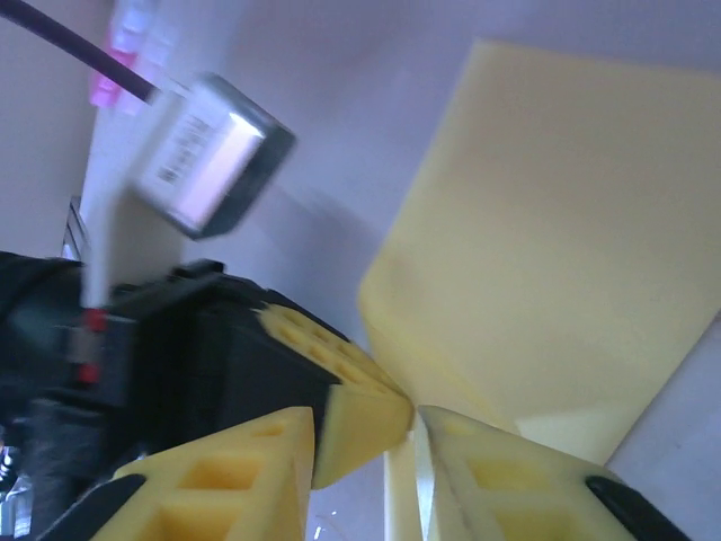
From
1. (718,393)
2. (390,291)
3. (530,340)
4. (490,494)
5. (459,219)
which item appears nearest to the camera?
(490,494)

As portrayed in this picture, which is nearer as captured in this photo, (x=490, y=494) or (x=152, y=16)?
(x=490, y=494)

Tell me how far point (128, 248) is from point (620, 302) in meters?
0.140

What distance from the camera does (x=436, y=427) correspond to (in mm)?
79

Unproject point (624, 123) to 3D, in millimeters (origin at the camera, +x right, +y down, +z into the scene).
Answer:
(68, -38, 112)

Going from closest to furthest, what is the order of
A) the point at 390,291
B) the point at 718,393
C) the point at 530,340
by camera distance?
the point at 718,393, the point at 530,340, the point at 390,291

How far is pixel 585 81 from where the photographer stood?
12.0cm

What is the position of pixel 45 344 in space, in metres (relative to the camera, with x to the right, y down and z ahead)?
(-0.095, 0.022, 0.133)

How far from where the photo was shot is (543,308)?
0.410 ft

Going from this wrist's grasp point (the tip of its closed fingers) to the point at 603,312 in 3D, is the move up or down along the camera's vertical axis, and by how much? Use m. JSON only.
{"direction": "up", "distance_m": 0.023}

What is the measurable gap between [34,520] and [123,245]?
7.5cm

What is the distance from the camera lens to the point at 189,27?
339 millimetres

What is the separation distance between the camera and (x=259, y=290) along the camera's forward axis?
0.567 feet

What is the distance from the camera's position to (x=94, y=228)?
129 millimetres

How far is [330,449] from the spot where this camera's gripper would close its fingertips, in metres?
0.044

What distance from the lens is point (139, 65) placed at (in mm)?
432

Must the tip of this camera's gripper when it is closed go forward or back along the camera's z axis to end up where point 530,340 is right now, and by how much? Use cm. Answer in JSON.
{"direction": "forward", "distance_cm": 3.3}

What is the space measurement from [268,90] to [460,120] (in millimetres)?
136

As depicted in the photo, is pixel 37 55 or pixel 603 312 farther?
pixel 37 55

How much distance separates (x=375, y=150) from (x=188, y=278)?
0.287 ft

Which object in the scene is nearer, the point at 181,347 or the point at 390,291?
the point at 181,347

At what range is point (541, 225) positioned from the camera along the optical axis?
127 mm

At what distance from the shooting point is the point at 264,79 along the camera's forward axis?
249mm

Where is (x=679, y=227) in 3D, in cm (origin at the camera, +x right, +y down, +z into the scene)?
(7.5, -1.0, 10.2)

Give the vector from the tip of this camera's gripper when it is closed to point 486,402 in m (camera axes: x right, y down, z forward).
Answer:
(0.038, 0.007, 0.042)

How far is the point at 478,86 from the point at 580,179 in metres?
0.049
